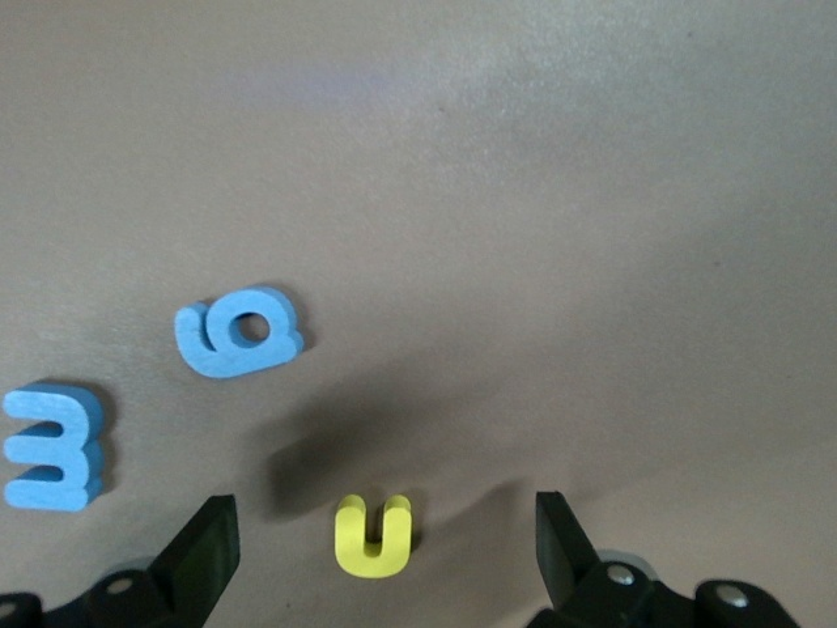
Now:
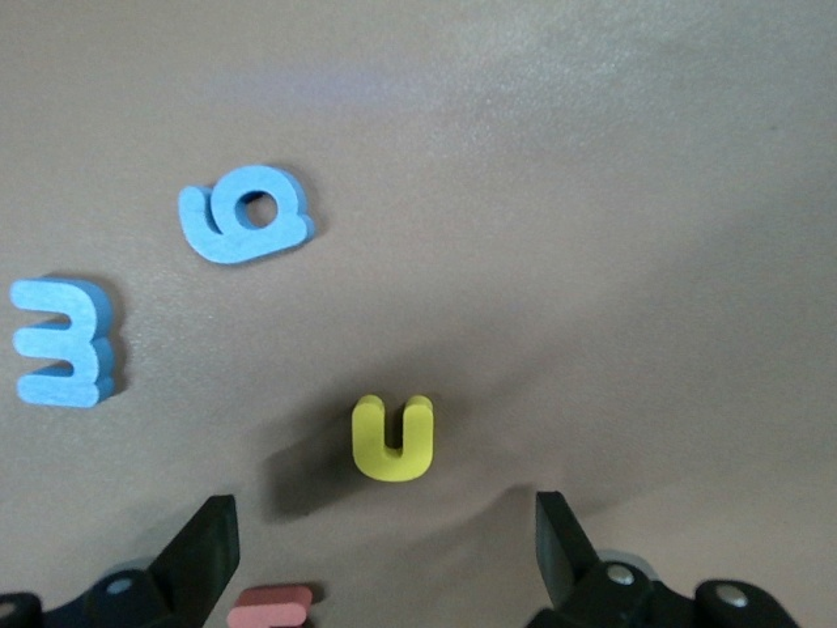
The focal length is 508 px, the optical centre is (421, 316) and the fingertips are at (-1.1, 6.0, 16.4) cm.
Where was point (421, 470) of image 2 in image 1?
[400, 565]
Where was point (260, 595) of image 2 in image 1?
out of view
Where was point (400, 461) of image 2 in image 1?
[379, 559]
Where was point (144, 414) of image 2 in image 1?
[132, 511]
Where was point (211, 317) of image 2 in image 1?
[202, 421]
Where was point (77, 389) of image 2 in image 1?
[66, 493]
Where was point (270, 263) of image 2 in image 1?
[261, 376]
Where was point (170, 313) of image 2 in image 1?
[161, 417]
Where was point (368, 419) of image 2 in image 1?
[349, 522]
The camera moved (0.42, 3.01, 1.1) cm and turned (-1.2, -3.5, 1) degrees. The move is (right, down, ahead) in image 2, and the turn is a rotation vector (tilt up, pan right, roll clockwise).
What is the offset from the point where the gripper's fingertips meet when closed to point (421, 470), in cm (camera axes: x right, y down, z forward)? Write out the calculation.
In image 1: (400, 565)
Lens distortion: small
Corrected for the turn = (400, 565) rotated by (1.2, 3.5, -1) degrees = (435, 552)
Shift in y = 552 - 470 = 82 px
Pixels from centre = 552 - 316 = 236 px
Depth = (focal length * move down - pixels from centre * move ahead) / shift = (508 * 3.01 - 236 * 1.1) / 82 = (1529.08 - 259.6) / 82 = 1269.48 / 82 = 15.5 cm
Right of the camera = (x - centre x) * depth / focal length = (421 - 421) * 15.5 / 508 = 0.0 cm
Down from the camera = (y - centre y) * depth / focal length = (470 - 316) * 15.5 / 508 = 4.7 cm
From the fingertips = (right, down, depth) - fingertips = (0.0, 4.7, 15.5) - (-1.1, 6.0, 16.4) = (1.1, -1.3, -0.9) cm
Is that point where the fingertips would close? maybe
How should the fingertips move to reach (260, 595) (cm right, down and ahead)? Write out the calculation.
In image 1: out of view, so can't triangulate
Estimated depth ~ 16.1 cm
Right of the camera ~ -5.1 cm
Down from the camera ~ 9.0 cm
From the fingertips = (right, down, depth) - fingertips = (-5.1, 9.0, 16.1) - (-1.1, 6.0, 16.4) = (-4.0, 3.0, -0.3) cm
Is that point where the fingertips would close? no
